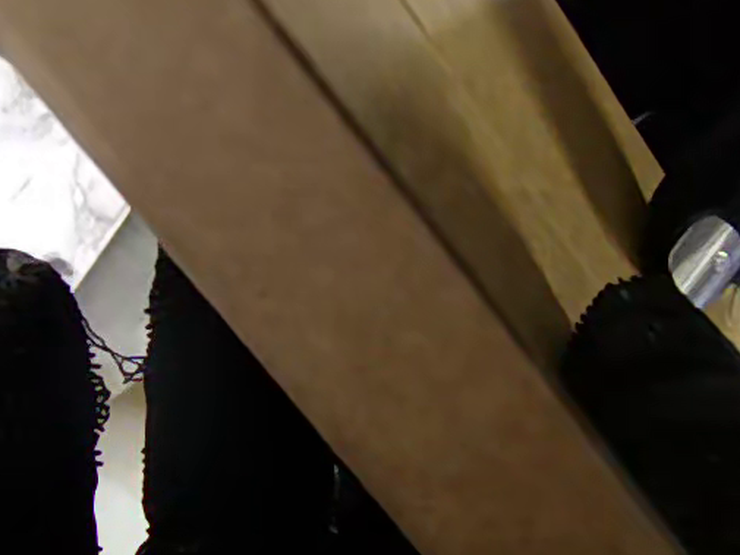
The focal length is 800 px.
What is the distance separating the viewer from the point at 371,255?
0.249ft

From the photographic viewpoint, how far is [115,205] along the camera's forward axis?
505 mm

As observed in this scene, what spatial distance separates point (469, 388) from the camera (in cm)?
7.7

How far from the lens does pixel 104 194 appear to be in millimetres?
476

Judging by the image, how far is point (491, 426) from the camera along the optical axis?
0.252 feet

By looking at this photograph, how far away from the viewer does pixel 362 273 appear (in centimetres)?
7.7
